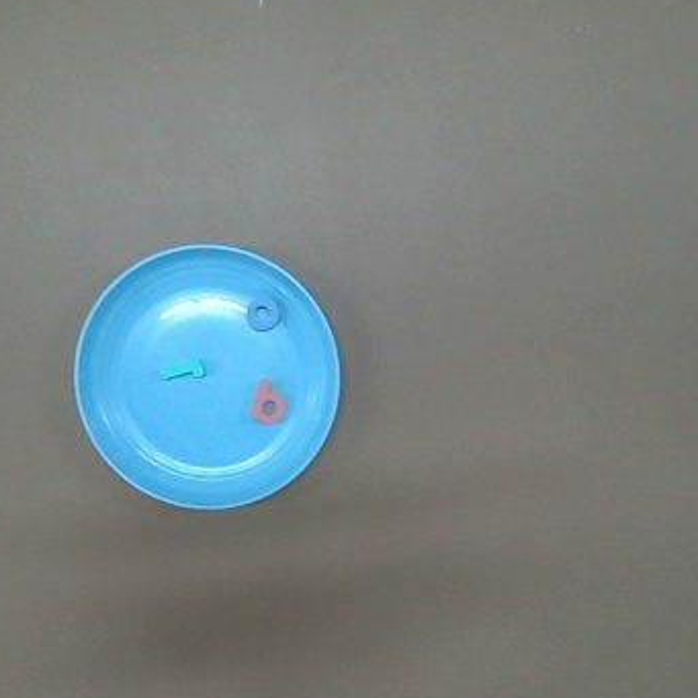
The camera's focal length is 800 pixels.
- Relative to the round mid-blue plate located at <119, 424>, tell me if the job letters is right or left in the image.
- Right
- Is the width of the round mid-blue plate located at <119, 424> greater than 0.36 metres? Write 1 for yes and 0 for no.
- 0
